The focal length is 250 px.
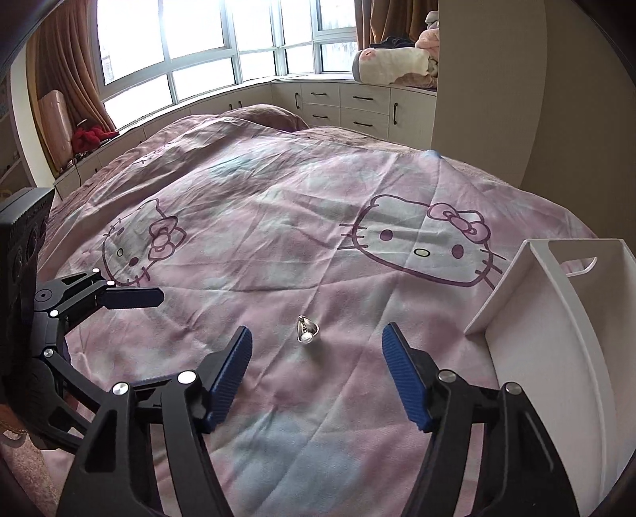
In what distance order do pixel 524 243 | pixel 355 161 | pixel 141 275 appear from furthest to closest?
pixel 355 161
pixel 141 275
pixel 524 243

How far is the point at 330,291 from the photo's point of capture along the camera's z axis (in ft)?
0.688

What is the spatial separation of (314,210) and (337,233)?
0.051 meters

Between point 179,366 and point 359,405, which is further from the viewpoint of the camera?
point 179,366

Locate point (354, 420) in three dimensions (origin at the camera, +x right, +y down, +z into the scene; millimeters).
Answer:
(24, 103, 137)

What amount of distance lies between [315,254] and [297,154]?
0.786 ft

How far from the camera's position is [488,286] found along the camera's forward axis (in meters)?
0.180

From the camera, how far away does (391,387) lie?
0.483 ft

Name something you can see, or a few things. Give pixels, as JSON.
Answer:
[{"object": "white storage box", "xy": [557, 338]}]

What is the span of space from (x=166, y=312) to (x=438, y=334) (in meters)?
0.247

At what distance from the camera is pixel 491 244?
0.208 meters

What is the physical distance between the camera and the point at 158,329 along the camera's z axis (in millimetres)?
195

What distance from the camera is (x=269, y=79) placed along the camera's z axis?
158.7cm

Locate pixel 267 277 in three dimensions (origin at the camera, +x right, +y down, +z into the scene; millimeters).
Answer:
(-48, 13, 228)

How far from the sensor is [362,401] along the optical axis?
0.145 metres

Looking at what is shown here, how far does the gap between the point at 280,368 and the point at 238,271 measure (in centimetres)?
11.0

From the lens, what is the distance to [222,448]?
0.126 m

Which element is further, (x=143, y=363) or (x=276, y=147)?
(x=276, y=147)
